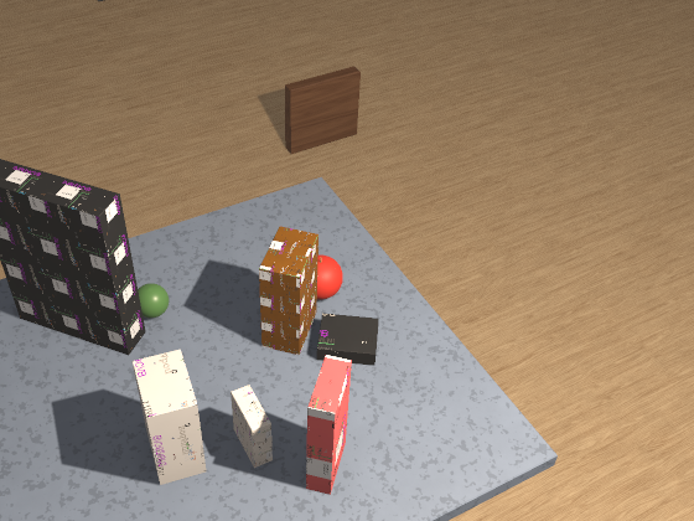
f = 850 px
| closer: the surface at (316, 449) or the surface at (70, 289) | The surface at (316, 449). |
| point-to-point distance the box at pixel (63, 253)–the surface at (118, 276) | 8 centimeters. |
| nearer to lens (the surface at (542, 383) / the surface at (237, 411)) | The surface at (237, 411). |
| the surface at (335, 366) vs the surface at (57, 303) closest | The surface at (335, 366). |
| range to the box at pixel (63, 253) | 122 centimeters. |
